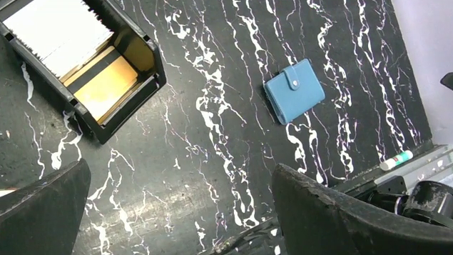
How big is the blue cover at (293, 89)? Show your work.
Real size: about 8.0 cm
Opposite edges: (284, 69), (304, 112)
Size in the image = sqrt((304 - 284)^2 + (112 - 69)^2) = 47 px
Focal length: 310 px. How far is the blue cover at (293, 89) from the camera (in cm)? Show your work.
Depth = focal length * real size / size in the image = 310 * 8.0 / 47 = 52.8 cm
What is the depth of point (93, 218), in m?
0.389
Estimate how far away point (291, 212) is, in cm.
12.0
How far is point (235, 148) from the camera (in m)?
0.479
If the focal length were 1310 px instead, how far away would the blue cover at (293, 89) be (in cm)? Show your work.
Depth = focal length * real size / size in the image = 1310 * 8.0 / 47 = 223.0 cm
